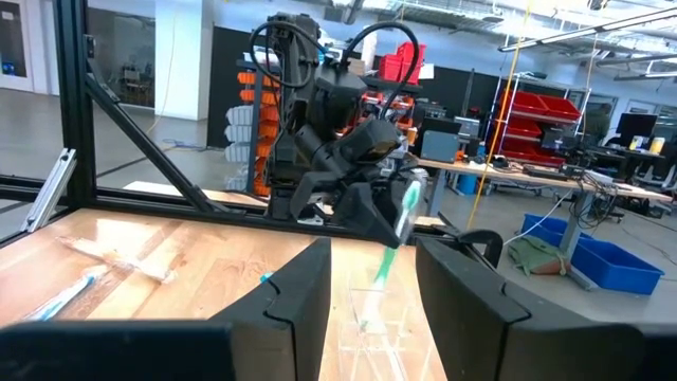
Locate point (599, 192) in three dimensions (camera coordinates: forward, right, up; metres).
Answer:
(2.284, 1.757, -0.002)

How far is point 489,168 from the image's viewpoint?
7.283 ft

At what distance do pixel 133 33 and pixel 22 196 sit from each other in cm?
499.1

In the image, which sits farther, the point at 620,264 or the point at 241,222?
the point at 620,264

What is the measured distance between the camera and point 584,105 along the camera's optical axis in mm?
4728

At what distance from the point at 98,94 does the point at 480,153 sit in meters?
2.42

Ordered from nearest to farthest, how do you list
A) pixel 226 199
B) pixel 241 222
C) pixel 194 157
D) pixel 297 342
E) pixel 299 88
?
pixel 297 342
pixel 299 88
pixel 241 222
pixel 226 199
pixel 194 157

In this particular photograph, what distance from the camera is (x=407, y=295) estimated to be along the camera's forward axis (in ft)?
1.64

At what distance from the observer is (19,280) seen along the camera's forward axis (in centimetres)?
40.2

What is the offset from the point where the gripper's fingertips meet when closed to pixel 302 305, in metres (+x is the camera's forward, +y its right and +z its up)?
(-0.046, -0.018, -0.003)

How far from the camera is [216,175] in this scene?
3524mm

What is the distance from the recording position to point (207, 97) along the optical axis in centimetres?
482.5

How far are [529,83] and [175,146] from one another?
493.3 centimetres

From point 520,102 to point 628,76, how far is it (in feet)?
5.80

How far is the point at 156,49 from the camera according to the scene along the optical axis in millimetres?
4579

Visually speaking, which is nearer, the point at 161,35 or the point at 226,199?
the point at 226,199

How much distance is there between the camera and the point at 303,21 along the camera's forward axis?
22.10 inches

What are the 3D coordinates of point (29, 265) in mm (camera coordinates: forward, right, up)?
(433, -402, -95)

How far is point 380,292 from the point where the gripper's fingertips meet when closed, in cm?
38.8

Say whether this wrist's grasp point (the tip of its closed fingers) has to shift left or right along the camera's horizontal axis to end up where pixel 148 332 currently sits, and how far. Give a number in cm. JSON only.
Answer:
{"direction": "left", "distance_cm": 3.0}

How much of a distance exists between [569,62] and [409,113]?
408.3cm

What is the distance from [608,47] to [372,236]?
5981 millimetres

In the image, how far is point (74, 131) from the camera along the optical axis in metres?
0.58

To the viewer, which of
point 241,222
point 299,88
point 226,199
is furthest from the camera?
point 226,199

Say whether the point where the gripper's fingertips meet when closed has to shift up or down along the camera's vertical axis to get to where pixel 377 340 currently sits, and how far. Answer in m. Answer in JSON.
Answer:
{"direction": "down", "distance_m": 0.156}

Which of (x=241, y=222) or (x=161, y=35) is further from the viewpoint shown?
(x=161, y=35)

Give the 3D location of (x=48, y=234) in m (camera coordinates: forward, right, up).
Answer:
(0.513, -0.447, -0.065)
